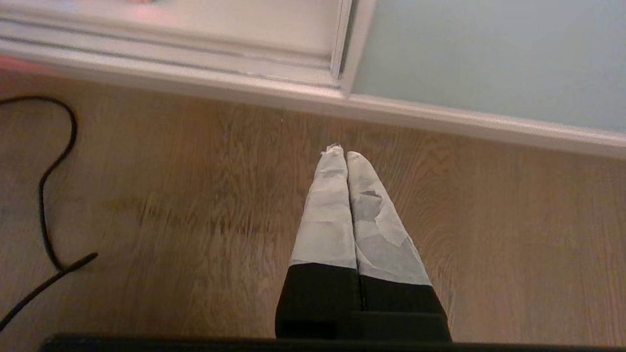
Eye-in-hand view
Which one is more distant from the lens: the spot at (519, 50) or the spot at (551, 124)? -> spot at (551, 124)
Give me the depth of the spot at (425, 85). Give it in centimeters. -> 58.2
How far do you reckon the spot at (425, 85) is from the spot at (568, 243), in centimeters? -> 48.7
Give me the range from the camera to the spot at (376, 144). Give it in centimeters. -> 72.1
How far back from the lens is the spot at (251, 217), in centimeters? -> 66.8
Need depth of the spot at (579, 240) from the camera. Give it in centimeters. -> 69.2
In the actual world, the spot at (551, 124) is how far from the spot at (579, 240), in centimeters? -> 26.8
